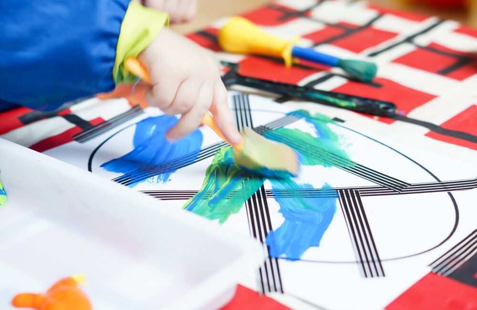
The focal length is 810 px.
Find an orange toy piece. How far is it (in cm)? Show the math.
Position in the image: (55, 298)
Edges: (11, 301), (86, 295)
Size in pixels = sqrt((86 - 11)^2 + (301 - 295)^2) = 75 px
True size: about 5.5 cm
Depth = focal length * true size / size in pixels = 810 * 5.5 / 75 = 59.4 cm
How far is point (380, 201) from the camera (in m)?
0.699
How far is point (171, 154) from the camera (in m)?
0.779
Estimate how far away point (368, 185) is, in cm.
72.3
